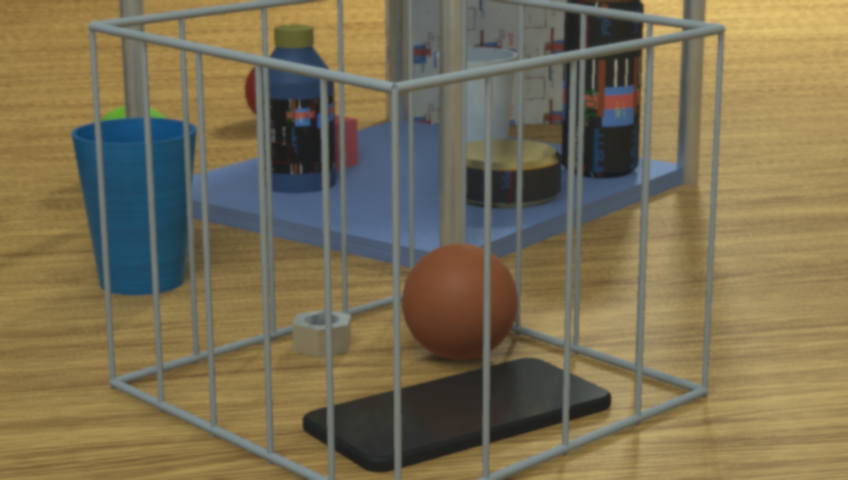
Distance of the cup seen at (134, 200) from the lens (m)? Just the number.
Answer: 1.052
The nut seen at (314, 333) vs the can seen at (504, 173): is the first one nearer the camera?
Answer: yes
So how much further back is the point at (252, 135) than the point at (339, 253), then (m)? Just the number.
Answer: 0.361
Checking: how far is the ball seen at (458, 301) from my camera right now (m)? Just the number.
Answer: 0.924
